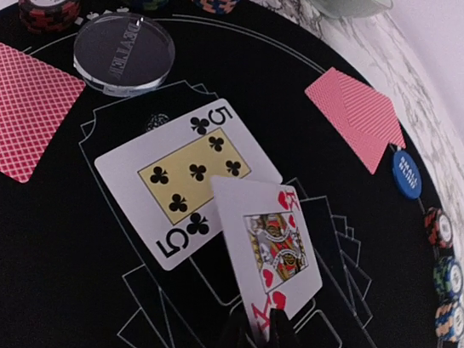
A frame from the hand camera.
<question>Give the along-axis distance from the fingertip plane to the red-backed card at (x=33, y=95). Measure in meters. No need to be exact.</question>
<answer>0.06</answer>
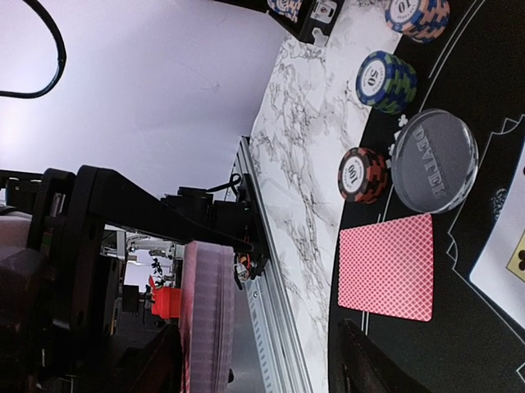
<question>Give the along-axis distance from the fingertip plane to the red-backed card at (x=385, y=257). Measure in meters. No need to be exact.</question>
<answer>0.08</answer>
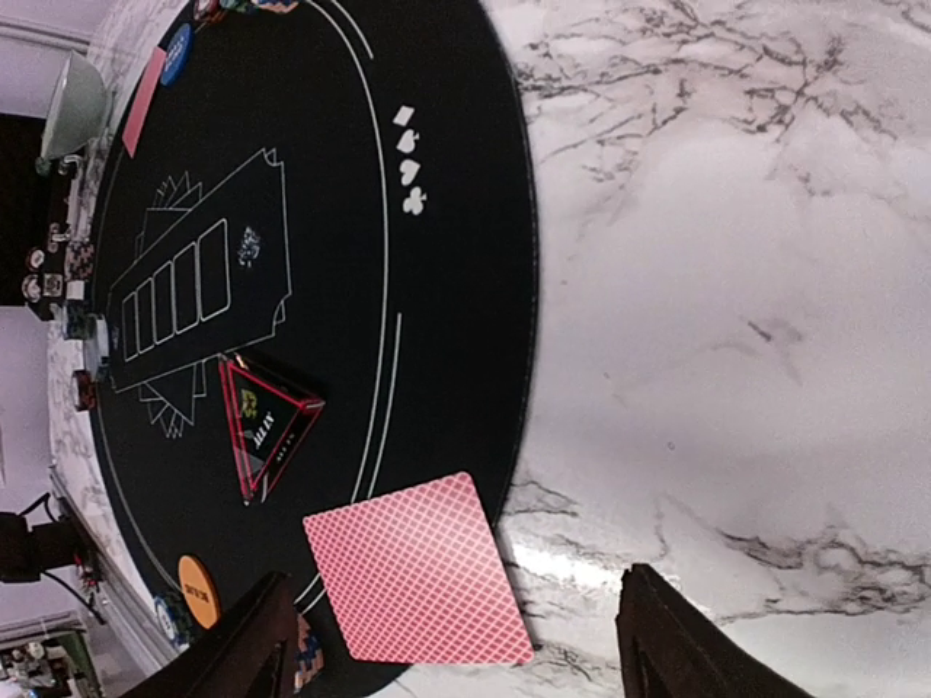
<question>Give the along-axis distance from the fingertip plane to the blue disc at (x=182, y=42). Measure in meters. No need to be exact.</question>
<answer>0.28</answer>
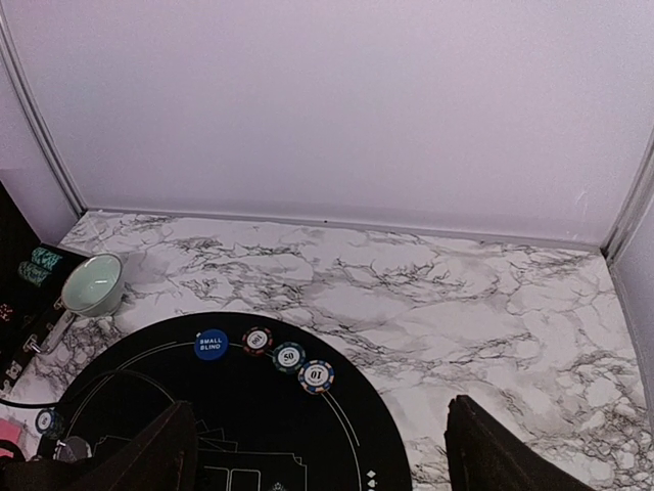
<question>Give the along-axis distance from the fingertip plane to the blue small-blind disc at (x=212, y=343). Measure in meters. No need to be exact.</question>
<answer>0.28</answer>
